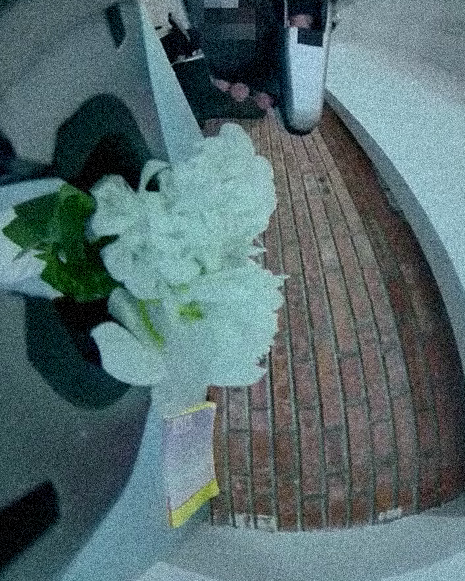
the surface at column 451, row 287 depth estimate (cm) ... 30.8
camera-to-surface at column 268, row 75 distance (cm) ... 9.7
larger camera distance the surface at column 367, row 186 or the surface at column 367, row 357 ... surface at column 367, row 186
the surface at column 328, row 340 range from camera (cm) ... 48.1
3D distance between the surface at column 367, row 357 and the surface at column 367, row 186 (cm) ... 62.7
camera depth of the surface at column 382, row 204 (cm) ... 53.9
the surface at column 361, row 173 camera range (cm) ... 61.6
